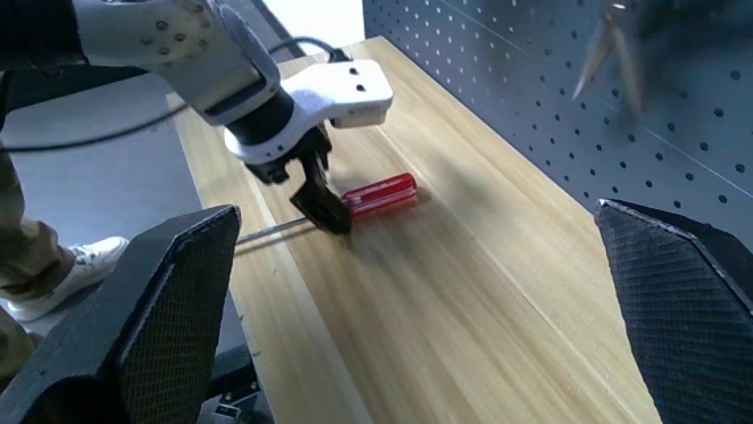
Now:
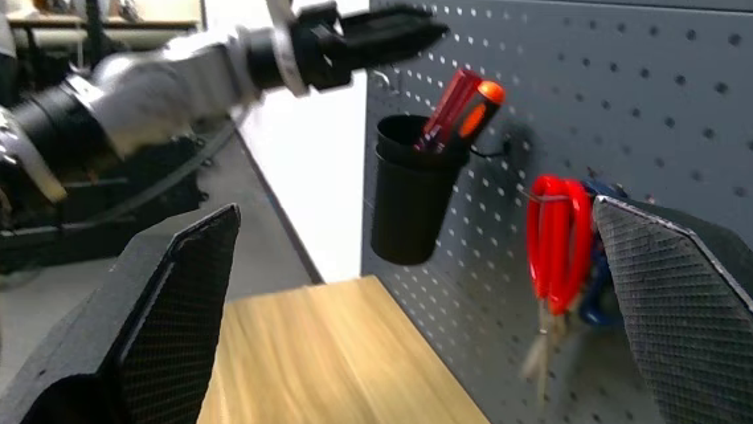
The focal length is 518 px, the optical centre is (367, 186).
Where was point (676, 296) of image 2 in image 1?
on the gripper
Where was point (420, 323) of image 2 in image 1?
[436, 71]
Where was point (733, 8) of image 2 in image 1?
out of view
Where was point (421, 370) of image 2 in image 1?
[443, 112]
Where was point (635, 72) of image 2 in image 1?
out of view
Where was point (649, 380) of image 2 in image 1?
on the gripper
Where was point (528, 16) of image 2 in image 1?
out of view
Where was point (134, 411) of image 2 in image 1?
on the gripper
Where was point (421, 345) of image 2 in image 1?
[440, 90]
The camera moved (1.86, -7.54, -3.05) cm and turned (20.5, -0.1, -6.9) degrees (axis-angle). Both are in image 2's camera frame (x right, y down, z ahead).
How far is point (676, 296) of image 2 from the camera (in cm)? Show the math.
Match in image 1: it moves with the camera, so can't triangulate
Estimated depth ≈ 7.8 cm
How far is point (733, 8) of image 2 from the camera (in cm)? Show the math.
Match in image 1: out of view, so can't triangulate
Estimated depth ≈ 25.2 cm
